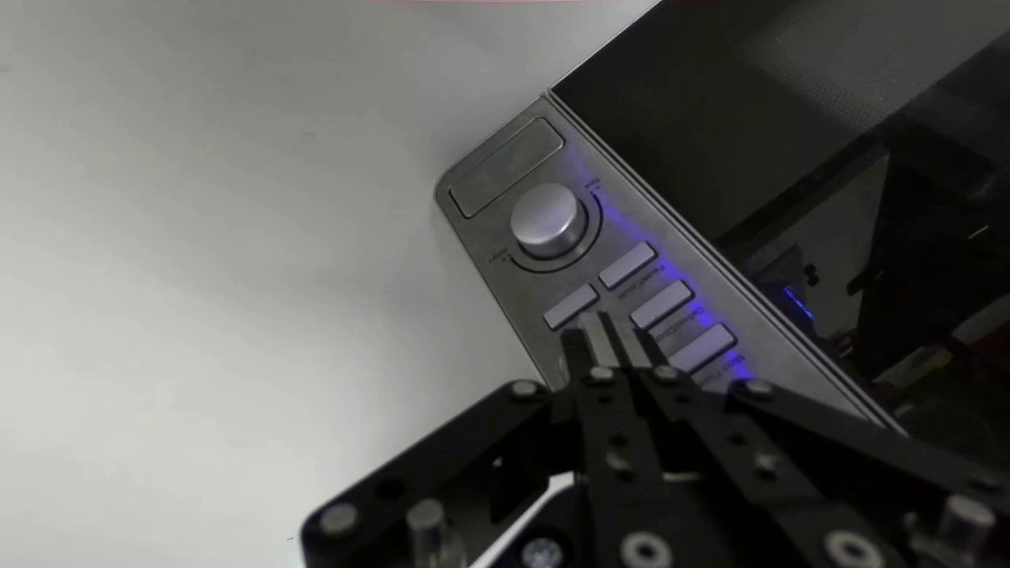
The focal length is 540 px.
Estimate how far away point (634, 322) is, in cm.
19.8
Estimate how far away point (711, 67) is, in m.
0.238
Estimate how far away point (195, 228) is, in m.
0.258
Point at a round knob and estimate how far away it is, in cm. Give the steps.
Position in the image: (547, 220)
Opposite edges: (515, 238), (582, 204)
Apparent size = √((582 - 515)² + (238 - 204)²) = 75 px
Real size ≈ 3.1 cm
Distance from the camera = focal length · real size / apparent size = 540 · 3.1 / 75 = 22.3 cm
